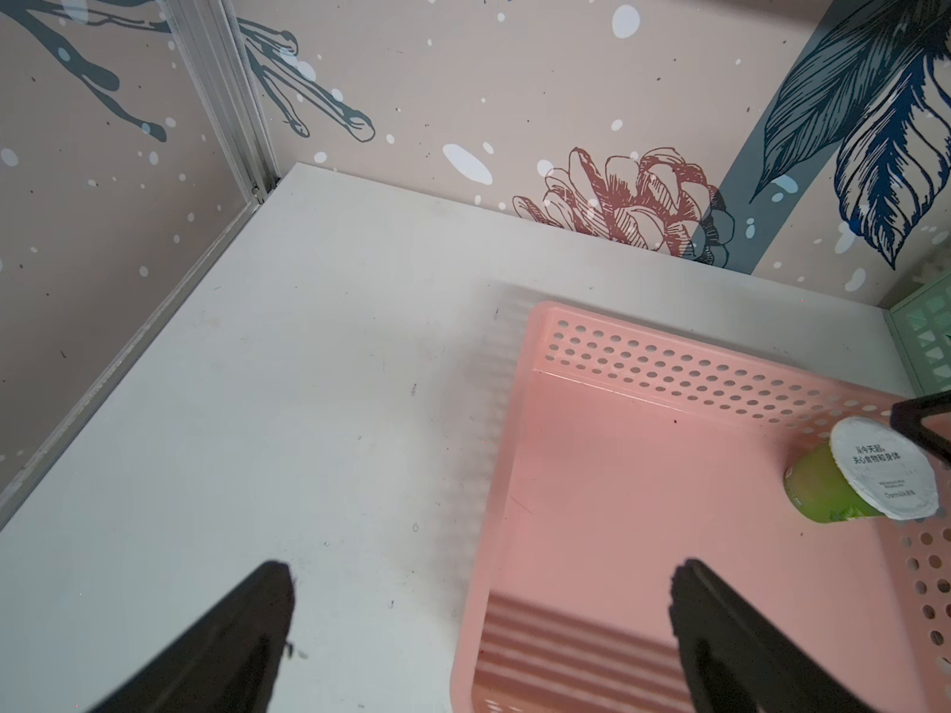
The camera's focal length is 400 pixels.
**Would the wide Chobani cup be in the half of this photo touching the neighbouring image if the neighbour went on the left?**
No

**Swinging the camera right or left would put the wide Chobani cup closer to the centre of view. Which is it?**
Right

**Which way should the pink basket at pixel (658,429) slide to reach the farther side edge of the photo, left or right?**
Left

